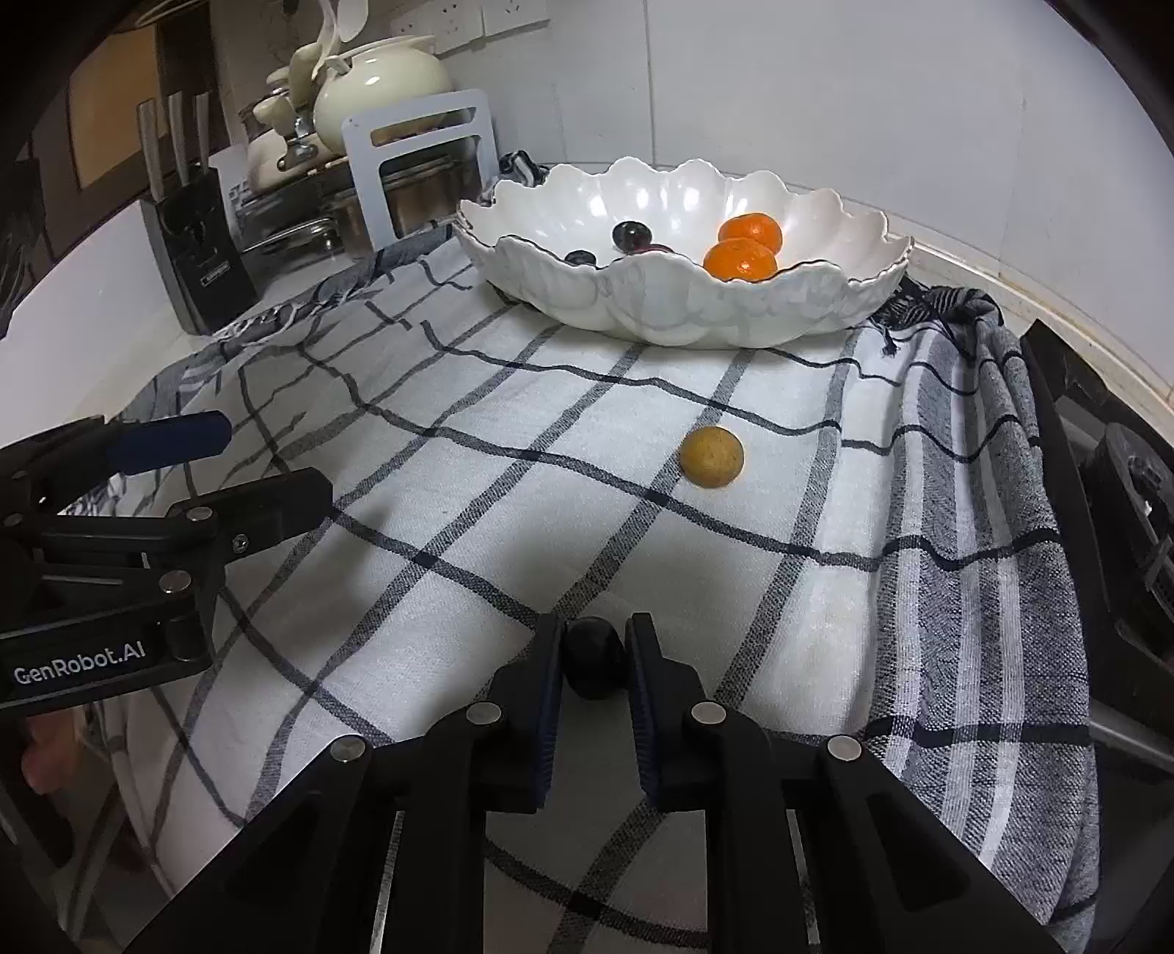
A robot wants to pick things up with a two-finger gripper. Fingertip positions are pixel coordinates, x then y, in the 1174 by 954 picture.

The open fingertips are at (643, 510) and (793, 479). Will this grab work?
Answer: No

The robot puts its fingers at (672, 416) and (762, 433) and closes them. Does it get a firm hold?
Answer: No

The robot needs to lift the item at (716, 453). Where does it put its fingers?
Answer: [[652, 457], [766, 477]]

